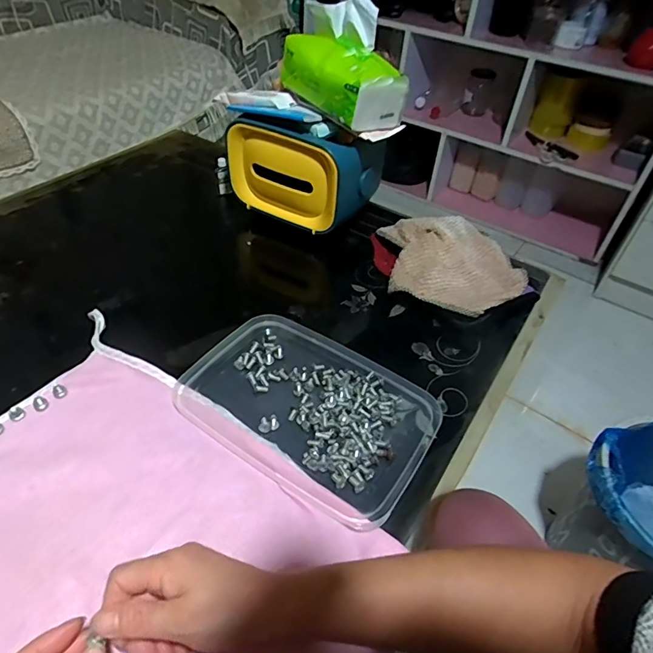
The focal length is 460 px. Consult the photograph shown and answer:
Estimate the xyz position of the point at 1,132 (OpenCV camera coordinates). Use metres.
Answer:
(-0.778, -0.464, 1.104)

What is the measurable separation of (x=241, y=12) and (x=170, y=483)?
6.264ft

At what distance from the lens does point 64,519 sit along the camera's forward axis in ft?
1.20

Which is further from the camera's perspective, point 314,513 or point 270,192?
point 270,192

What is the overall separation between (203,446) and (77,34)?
197.0 centimetres

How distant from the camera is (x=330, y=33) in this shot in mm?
605

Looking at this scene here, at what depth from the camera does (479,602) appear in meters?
0.30

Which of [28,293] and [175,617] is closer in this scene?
[175,617]

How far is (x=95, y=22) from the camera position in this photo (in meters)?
1.89

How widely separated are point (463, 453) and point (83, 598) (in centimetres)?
33.3

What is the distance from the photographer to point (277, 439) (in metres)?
0.43

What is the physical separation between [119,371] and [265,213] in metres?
0.33

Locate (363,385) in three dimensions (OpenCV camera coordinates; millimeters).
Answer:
(38, 61, 478)

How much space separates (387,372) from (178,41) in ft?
6.01

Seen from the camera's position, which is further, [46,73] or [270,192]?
[46,73]

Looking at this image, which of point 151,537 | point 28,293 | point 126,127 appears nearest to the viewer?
point 151,537

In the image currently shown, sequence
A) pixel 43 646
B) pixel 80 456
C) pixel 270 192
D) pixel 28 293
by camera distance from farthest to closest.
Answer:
pixel 270 192 > pixel 28 293 > pixel 80 456 > pixel 43 646

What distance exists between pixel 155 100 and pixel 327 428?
140.4 centimetres

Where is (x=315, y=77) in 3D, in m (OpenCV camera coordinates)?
(-0.014, -0.311, 0.575)

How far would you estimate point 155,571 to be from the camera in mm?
291

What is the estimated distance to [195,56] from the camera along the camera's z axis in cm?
165.6

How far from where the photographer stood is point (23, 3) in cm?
174.6

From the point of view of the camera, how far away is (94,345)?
0.49 metres
